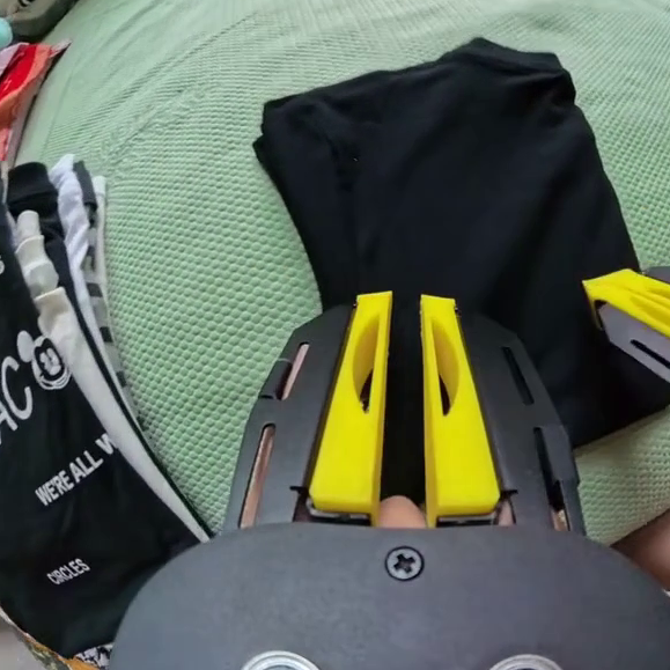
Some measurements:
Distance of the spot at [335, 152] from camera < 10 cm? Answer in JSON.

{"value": false}

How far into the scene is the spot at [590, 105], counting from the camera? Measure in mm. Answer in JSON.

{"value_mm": 207}

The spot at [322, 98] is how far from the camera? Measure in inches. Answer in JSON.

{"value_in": 9.7}

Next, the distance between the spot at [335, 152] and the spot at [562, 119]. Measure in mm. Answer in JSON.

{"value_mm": 213}

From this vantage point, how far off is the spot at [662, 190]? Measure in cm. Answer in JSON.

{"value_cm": 18.4}

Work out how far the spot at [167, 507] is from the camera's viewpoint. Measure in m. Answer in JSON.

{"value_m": 0.217}

